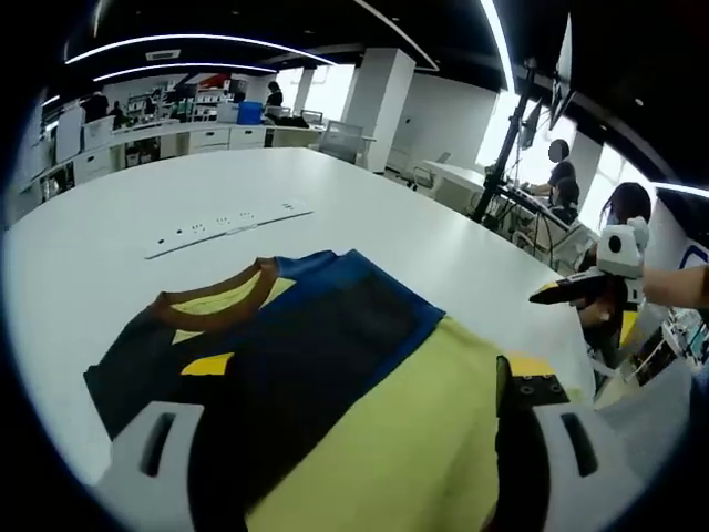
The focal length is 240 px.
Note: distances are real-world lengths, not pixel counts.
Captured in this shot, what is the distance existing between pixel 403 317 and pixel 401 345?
0.035 m

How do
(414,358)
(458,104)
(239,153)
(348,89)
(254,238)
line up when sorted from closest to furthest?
(414,358) < (254,238) < (239,153) < (458,104) < (348,89)

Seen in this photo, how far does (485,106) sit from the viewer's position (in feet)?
10.874

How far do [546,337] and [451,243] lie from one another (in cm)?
25.8

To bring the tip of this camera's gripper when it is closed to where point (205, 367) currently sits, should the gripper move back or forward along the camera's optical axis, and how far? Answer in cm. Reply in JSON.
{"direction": "back", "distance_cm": 4.2}

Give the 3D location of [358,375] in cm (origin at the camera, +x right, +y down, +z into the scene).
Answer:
(-0.5, 8.9, 16.6)

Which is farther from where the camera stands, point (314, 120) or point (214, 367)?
point (314, 120)

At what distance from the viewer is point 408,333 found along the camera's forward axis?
0.214 meters

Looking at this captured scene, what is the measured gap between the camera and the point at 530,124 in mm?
1044

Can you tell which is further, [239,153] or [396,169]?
[396,169]

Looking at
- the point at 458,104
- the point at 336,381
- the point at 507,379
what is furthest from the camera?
the point at 458,104

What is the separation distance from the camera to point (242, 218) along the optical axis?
0.319 metres

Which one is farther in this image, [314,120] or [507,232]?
[314,120]

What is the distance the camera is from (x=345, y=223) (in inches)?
15.30

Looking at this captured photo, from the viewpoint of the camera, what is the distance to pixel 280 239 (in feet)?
0.988

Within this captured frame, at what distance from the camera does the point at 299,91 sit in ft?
16.042

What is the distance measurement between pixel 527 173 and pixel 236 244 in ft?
14.718

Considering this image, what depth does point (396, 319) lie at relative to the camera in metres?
0.224

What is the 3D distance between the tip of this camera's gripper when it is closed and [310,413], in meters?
0.063

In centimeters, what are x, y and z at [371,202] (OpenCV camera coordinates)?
(1.4, -12.9, 50.9)

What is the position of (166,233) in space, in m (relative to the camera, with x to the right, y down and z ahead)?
(-0.279, -0.038, 0.238)

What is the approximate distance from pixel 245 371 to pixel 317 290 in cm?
11.0

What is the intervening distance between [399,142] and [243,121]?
349.9 centimetres

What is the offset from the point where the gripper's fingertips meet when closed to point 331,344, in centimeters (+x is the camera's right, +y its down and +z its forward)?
(-2.5, 1.8, 5.8)

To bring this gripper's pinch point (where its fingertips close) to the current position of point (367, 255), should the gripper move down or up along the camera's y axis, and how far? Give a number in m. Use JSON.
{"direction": "up", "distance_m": 0.057}

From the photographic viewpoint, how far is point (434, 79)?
11.775 feet

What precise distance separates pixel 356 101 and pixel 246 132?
269.0 centimetres
